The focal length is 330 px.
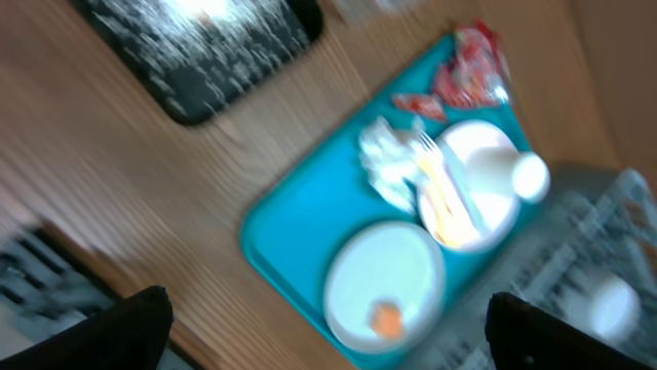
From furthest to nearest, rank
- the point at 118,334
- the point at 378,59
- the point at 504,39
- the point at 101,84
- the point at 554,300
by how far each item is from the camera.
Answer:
the point at 554,300 → the point at 504,39 → the point at 378,59 → the point at 101,84 → the point at 118,334

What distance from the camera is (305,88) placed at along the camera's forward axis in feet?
1.27

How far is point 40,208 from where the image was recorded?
31.2cm

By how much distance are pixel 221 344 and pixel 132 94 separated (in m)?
0.30

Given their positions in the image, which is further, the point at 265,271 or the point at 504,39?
the point at 504,39

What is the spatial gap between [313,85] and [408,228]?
0.741ft

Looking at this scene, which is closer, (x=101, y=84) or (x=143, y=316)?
(x=143, y=316)

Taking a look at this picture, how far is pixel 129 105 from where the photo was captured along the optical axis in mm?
326

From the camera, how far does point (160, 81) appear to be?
0.33 metres

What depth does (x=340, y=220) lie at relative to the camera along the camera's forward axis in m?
0.43

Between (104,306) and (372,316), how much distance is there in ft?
1.04

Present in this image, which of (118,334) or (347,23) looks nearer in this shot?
(118,334)

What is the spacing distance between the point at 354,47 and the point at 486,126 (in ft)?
0.72

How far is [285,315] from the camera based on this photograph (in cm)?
42.3

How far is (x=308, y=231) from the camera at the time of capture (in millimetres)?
413

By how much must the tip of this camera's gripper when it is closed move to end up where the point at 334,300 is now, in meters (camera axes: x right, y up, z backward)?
(0.007, -0.116, -0.341)

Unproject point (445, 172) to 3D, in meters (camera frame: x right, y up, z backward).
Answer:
(0.159, 0.019, -0.458)

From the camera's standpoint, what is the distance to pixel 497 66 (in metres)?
0.44

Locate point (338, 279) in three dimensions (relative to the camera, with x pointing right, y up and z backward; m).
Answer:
(0.011, -0.120, -0.432)

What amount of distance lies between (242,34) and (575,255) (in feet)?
2.06

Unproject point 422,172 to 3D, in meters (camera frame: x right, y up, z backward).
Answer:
(0.112, 0.017, -0.402)

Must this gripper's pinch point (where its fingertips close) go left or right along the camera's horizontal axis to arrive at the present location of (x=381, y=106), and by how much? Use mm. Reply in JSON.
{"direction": "right", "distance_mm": 66}

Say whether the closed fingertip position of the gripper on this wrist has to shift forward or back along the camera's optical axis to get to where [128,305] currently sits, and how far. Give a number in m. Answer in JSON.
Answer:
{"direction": "back", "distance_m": 0.018}

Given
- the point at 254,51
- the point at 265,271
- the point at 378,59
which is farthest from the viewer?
the point at 378,59

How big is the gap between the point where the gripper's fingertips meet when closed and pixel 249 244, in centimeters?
30.4

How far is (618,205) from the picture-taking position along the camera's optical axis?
537 mm

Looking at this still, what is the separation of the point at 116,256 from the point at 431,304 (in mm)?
415
